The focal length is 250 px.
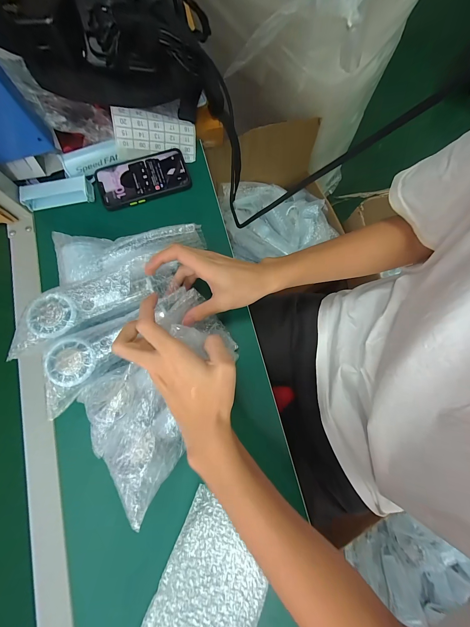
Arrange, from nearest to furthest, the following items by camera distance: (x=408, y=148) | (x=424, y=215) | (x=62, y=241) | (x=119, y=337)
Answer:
(x=119, y=337), (x=424, y=215), (x=62, y=241), (x=408, y=148)

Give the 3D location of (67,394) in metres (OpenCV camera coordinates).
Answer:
(-0.195, 0.094, 0.285)

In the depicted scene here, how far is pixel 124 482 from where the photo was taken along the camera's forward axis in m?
0.25

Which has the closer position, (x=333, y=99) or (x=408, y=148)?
(x=333, y=99)

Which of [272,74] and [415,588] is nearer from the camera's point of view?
[415,588]

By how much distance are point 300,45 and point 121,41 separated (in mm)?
444

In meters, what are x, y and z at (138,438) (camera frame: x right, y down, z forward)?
(-0.104, 0.135, 0.266)

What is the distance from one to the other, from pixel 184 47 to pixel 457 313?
483 millimetres

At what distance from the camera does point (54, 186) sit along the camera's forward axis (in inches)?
15.23

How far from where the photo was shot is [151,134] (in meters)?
0.40

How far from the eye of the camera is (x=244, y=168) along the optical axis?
2.749 feet

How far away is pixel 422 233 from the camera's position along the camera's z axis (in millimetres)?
305

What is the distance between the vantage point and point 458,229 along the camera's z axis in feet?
0.83

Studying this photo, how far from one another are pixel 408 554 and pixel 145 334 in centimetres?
81.6

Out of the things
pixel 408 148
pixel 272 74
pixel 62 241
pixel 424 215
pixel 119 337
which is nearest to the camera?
pixel 119 337

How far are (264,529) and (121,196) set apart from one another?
18.58 inches

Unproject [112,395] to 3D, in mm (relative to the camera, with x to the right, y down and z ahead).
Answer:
(-140, 94, 283)

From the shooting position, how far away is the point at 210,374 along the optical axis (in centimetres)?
23.8

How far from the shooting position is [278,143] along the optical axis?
0.77m

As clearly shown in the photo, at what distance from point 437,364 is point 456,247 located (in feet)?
0.40

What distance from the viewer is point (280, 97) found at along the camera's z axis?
0.80m

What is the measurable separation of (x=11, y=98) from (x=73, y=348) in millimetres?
303

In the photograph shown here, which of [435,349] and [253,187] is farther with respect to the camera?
[253,187]
